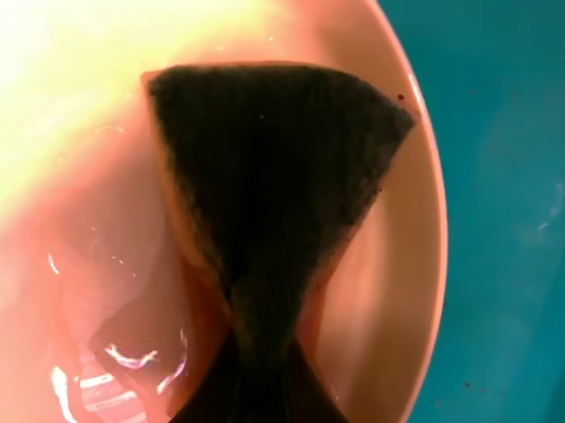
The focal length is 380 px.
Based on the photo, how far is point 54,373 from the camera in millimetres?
98

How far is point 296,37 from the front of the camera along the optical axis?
0.096m

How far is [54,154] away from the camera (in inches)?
3.67

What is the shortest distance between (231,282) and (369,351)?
0.048 metres

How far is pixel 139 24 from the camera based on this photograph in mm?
91

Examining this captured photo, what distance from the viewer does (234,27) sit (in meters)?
0.094

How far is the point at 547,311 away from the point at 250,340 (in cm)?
9.0

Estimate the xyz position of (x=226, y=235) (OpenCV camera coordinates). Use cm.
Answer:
(-1.2, 0.5, 8.4)

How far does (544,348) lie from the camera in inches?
4.49

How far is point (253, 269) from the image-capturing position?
0.270 feet

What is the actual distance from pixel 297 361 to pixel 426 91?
7.6 cm

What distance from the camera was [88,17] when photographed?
0.089 meters

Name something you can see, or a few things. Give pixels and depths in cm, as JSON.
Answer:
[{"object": "dark scouring sponge", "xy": [274, 176], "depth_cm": 8.6}]

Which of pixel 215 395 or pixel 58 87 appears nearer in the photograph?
pixel 215 395

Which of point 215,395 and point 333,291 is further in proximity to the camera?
point 333,291

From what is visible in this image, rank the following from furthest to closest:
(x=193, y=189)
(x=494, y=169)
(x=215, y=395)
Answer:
(x=494, y=169) → (x=193, y=189) → (x=215, y=395)

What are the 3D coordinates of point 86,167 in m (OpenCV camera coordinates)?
(-0.050, -0.011, 0.095)

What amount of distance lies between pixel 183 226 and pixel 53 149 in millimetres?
38
